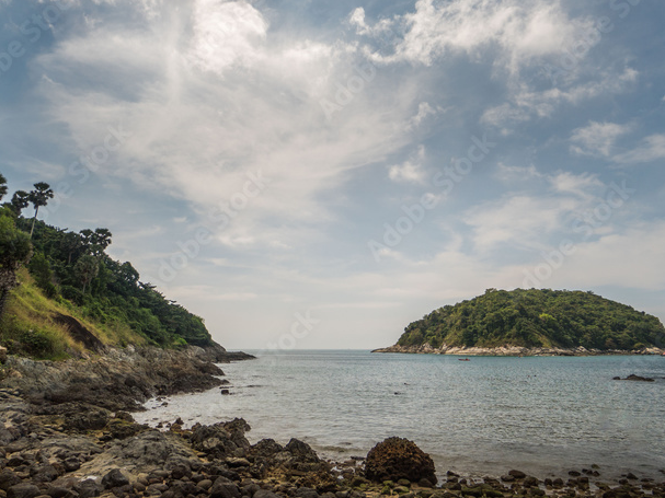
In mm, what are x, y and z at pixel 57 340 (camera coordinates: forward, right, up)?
(34872, -23726, -7849)

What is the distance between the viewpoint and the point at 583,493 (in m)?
14.0

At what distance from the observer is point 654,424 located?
26.7 meters

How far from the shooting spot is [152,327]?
74.6 meters

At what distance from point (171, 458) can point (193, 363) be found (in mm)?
58210

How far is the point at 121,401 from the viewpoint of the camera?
95.4 ft

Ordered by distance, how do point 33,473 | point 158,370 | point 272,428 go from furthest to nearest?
point 158,370 → point 272,428 → point 33,473

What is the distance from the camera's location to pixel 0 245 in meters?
31.4

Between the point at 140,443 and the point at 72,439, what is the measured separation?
3458mm

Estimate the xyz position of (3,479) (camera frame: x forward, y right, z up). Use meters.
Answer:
(9.80, -7.90, -5.51)

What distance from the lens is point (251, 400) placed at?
36.2 metres

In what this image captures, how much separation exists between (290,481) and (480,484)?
6.14 m

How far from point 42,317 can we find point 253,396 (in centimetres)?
2166

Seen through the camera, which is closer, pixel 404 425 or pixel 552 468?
pixel 552 468

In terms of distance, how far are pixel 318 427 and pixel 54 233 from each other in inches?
2814

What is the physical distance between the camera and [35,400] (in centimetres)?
2236

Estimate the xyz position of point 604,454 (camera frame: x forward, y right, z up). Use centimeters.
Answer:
(1911, 1144, -873)

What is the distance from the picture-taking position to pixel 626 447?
2066 centimetres

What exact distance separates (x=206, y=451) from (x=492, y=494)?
9.91 metres

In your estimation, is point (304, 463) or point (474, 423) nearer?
point (304, 463)

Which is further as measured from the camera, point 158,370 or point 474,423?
point 158,370

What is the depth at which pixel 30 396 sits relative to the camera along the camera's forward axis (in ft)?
75.7

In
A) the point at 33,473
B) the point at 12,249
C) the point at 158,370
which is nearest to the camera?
the point at 33,473
